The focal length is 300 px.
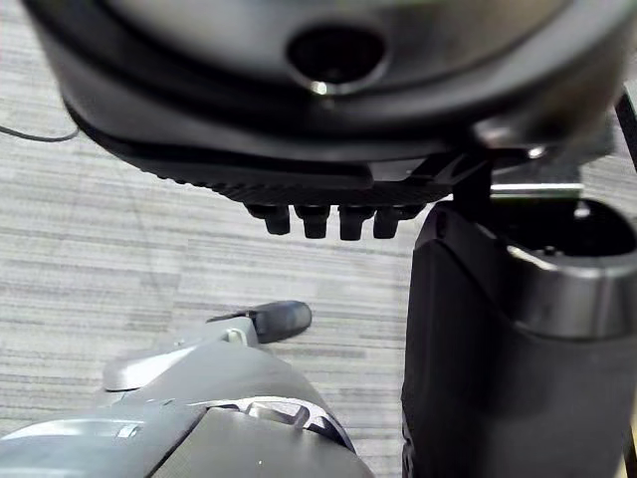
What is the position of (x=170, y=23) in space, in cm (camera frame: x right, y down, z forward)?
(-2.1, -3.1, 3.9)

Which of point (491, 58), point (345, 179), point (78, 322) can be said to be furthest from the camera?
point (78, 322)

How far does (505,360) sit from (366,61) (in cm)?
4.9

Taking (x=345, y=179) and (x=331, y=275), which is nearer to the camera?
(x=345, y=179)

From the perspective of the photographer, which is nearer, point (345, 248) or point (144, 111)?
point (144, 111)

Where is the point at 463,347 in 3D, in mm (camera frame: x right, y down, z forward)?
(23, 16, 53)

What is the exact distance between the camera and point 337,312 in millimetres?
608

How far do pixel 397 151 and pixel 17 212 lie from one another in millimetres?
796

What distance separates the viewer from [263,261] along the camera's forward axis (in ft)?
2.00

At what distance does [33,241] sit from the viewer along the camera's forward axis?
0.55 m

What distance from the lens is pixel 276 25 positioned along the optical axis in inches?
1.54

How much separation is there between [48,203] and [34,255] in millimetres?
102

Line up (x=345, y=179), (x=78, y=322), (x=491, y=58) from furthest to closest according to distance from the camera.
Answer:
(x=78, y=322)
(x=345, y=179)
(x=491, y=58)

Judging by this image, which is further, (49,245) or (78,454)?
(49,245)

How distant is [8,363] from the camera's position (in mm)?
513

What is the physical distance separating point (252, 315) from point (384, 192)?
1.566 feet

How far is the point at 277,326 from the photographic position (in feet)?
1.73

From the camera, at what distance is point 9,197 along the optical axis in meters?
0.56

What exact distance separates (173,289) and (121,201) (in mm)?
206

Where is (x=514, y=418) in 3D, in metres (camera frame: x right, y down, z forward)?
(0.029, 0.026, 0.047)

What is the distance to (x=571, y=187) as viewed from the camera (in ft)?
0.17

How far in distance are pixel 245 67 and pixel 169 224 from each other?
0.63 metres

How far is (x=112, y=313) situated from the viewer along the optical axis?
0.55 meters
